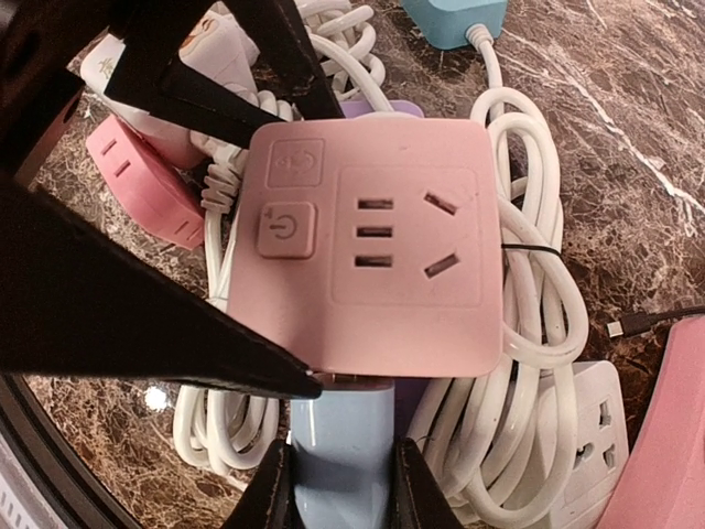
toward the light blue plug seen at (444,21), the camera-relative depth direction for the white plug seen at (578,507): farther
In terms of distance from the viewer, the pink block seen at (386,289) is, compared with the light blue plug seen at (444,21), closer.
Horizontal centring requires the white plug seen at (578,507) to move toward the left.
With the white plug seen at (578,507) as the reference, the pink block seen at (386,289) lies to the left in the picture.
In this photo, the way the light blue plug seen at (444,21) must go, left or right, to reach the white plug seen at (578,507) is right.
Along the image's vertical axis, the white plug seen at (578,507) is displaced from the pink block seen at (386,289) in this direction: down.
